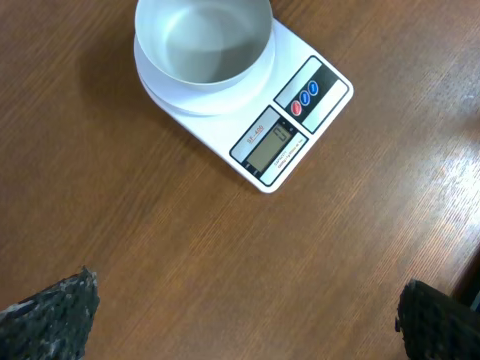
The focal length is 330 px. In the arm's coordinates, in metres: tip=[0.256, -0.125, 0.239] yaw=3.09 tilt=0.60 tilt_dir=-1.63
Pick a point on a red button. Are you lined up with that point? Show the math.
Red button: at (296, 106)
Spot straight below the gripper: (251, 246)
Error right in the picture ~ 0.047 m
Error up in the picture ~ 0.147 m
Picture right, in the arm's axes = (cos(yaw), sin(yaw)) = (cos(3.09), sin(3.09)) = (-0.999, 0.052)
Picture up, in the arm's axes = (-sin(yaw), cos(yaw)) = (-0.052, -0.999)
Move = error right * picture right + error up * picture up = 0.047 * (-0.999, 0.052) + 0.147 * (-0.052, -0.999) = (-0.055, -0.144) m
Goal = tip + move = (0.256, -0.125) + (-0.055, -0.144) = (0.201, -0.269) m
Distance to move = sqrt((-0.055)**2 + (-0.144)**2) = 0.154 m
Lined up (within 0.02 m)? 0.154 >= 0.02, so no
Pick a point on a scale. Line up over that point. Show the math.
Scale: at (260, 120)
Spot straight below the gripper: (251, 246)
Error right in the picture ~ 0.008 m
Error up in the picture ~ 0.130 m
Picture right, in the arm's axes = (cos(yaw), sin(yaw)) = (cos(3.09), sin(3.09)) = (-0.999, 0.052)
Picture up, in the arm's axes = (-sin(yaw), cos(yaw)) = (-0.052, -0.999)
Move = error right * picture right + error up * picture up = 0.008 * (-0.999, 0.052) + 0.130 * (-0.052, -0.999) = (-0.015, -0.129) m
Goal = tip + move = (0.256, -0.125) + (-0.015, -0.129) = (0.241, -0.254) m
Distance to move = sqrt((-0.015)**2 + (-0.129)**2) = 0.130 m
Lined up to begin with (within 0.02 m)? 0.130 >= 0.02, so no
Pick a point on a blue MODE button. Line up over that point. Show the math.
Blue MODE button: at (314, 88)
Spot straight below the gripper: (251, 246)
Error right in the picture ~ 0.065 m
Error up in the picture ~ 0.167 m
Picture right, in the arm's axes = (cos(yaw), sin(yaw)) = (cos(3.09), sin(3.09)) = (-0.999, 0.052)
Picture up, in the arm's axes = (-sin(yaw), cos(yaw)) = (-0.052, -0.999)
Move = error right * picture right + error up * picture up = 0.065 * (-0.999, 0.052) + 0.167 * (-0.052, -0.999) = (-0.074, -0.163) m
Goal = tip + move = (0.256, -0.125) + (-0.074, -0.163) = (0.182, -0.288) m
Distance to move = sqrt((-0.074)**2 + (-0.163)**2) = 0.179 m
Lined up to begin with (within 0.02 m)? 0.179 >= 0.02, so no
